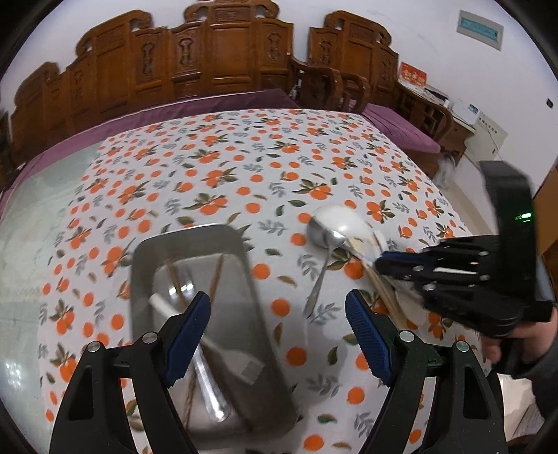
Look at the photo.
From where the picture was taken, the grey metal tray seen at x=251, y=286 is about 23.5 centimeters away.
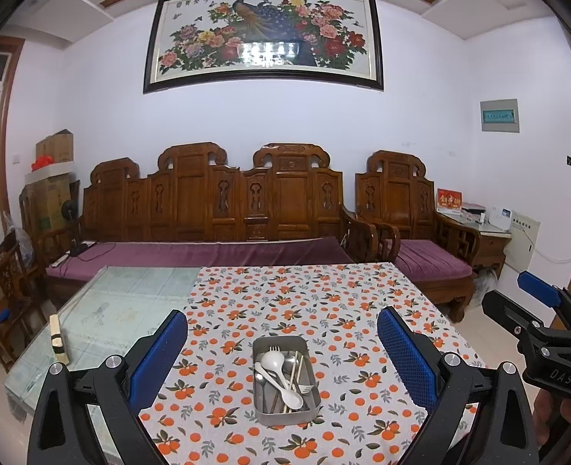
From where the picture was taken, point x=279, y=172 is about 157.7 centimeters away.
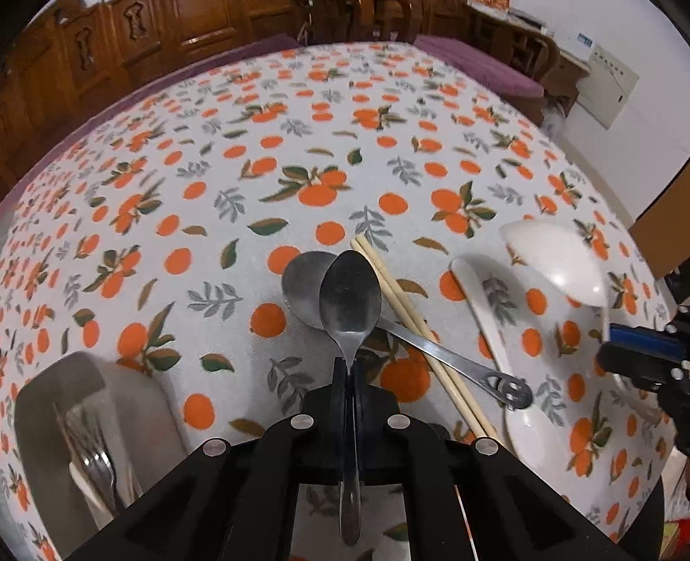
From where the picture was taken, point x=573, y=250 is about 9.1 centimeters away.
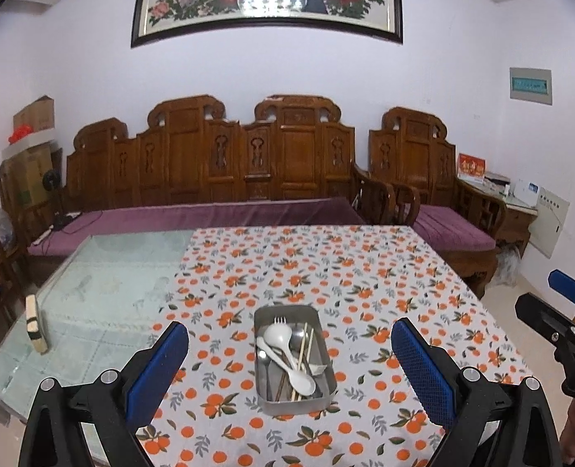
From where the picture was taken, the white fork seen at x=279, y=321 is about 48.4 centimeters away.
